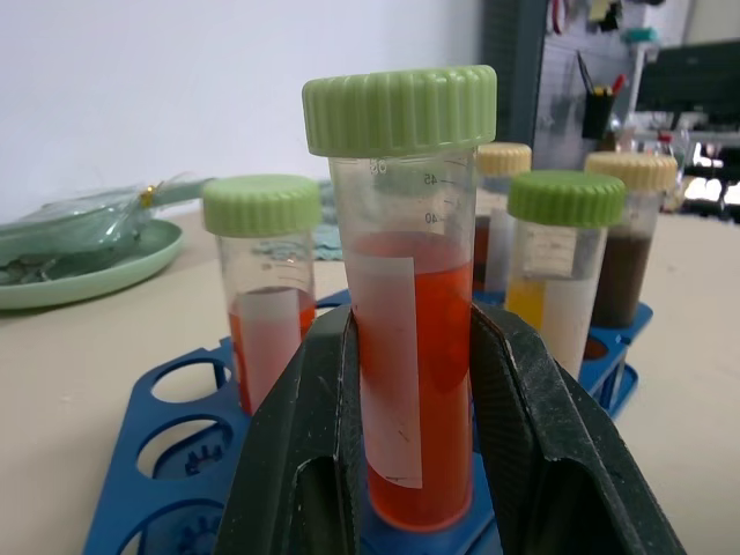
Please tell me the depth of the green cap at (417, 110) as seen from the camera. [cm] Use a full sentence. The green cap at (417, 110) is at a depth of 7.0 cm.
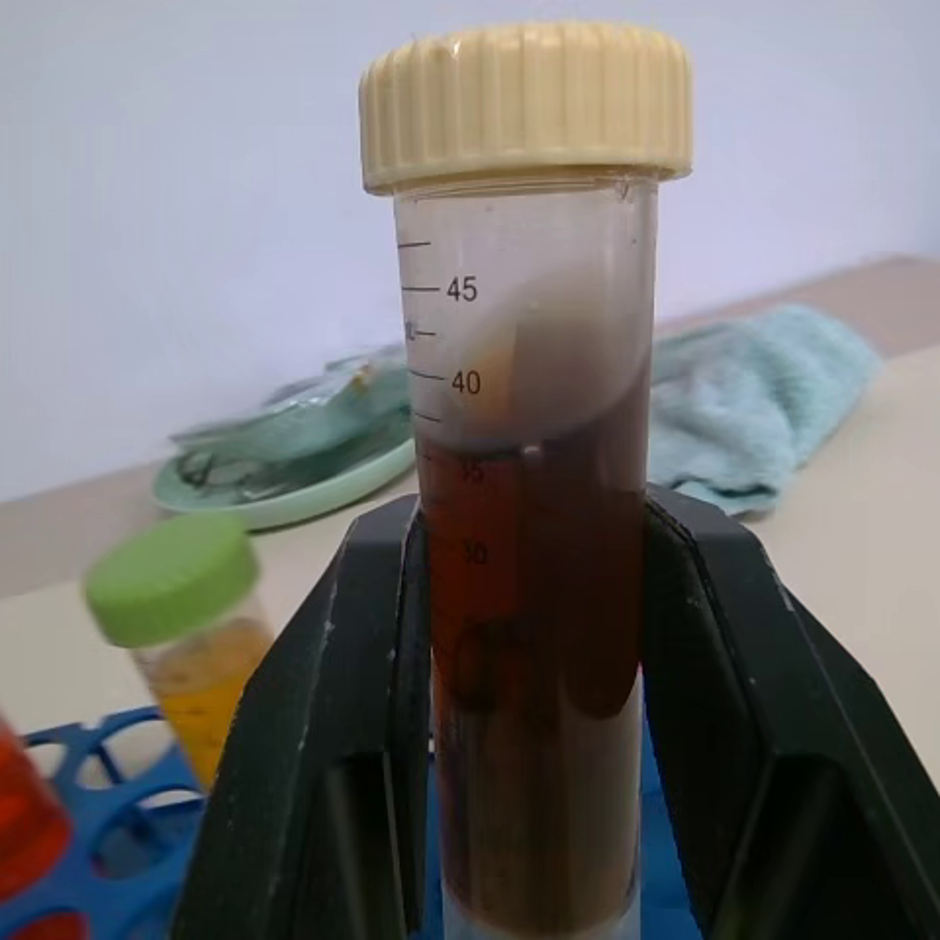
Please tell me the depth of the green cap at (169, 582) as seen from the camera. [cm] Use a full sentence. The green cap at (169, 582) is at a depth of 14.7 cm.
